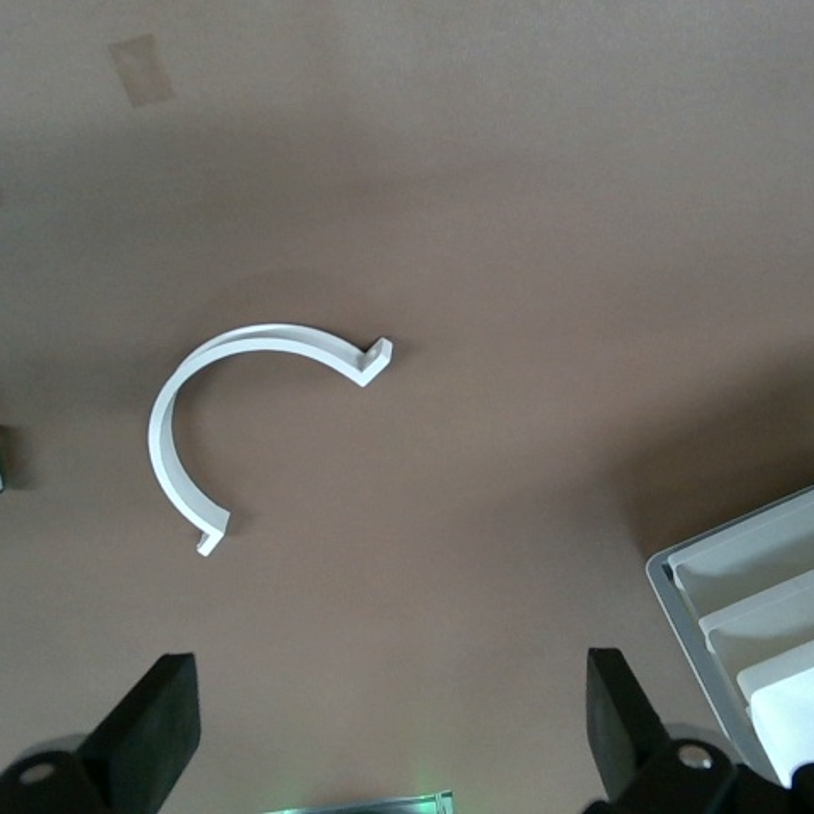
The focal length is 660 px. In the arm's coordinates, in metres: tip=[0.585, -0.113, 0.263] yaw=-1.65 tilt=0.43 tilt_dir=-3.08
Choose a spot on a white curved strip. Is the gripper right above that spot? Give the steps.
White curved strip: at (321, 346)
Where the gripper would land: (389, 300)
Gap right in the image ≈ -0.042 m
Gap up in the image ≈ -0.022 m
Image right, in the arm's axes = (cos(yaw), sin(yaw)) = (cos(-1.65), sin(-1.65)) = (-0.079, -0.997)
Image up, in the arm's axes = (-sin(yaw), cos(yaw)) = (0.997, -0.079)
Move = gap right * image right + gap up * image up = -0.042 * (-0.079, -0.997) + (-0.022) * (0.997, -0.079) = (-0.019, 0.044) m
Goal = tip + move = (0.585, -0.113) + (-0.019, 0.044) = (0.566, -0.069) m
Length of the move = sqrt((-0.019)^2 + 0.044^2) = 0.048 m
Lined up (within 0.02 m)? 0.048 >= 0.02, so no
